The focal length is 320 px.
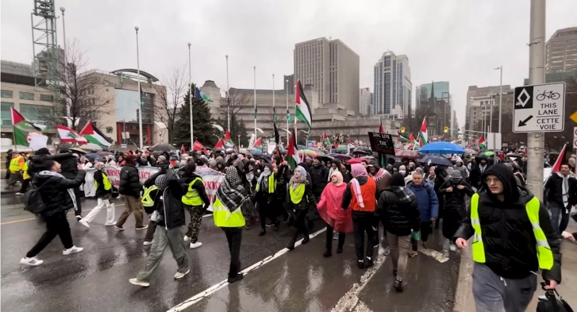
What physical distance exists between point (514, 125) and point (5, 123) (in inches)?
2915

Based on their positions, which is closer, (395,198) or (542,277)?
(542,277)

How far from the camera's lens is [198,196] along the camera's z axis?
649 cm

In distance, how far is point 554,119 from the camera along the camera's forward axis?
438 cm

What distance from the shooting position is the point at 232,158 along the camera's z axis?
1185 cm

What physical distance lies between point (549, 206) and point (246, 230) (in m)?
6.91

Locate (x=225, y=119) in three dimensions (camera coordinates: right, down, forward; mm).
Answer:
(-12701, -7277, 63344)

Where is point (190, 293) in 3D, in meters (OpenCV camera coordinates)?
(-1.40, 1.96, 4.50)

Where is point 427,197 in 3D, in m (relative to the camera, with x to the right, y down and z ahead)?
(2.71, 0.81, 6.16)

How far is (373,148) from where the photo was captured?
8.45 m

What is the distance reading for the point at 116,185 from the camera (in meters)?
10.9

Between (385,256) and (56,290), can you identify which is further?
(385,256)

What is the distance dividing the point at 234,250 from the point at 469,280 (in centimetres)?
368

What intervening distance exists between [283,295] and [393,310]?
1.49 meters

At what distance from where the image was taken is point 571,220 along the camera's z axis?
875 cm

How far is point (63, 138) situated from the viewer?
14.0 m

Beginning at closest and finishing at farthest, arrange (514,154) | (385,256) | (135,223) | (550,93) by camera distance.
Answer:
(550,93), (385,256), (135,223), (514,154)

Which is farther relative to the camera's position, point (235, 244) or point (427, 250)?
point (427, 250)

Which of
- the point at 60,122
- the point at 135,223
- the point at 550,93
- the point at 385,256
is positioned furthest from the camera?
the point at 60,122

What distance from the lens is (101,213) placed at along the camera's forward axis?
946 centimetres

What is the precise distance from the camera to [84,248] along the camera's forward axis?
638 cm

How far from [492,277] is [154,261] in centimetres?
430

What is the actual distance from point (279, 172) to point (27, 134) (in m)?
12.2
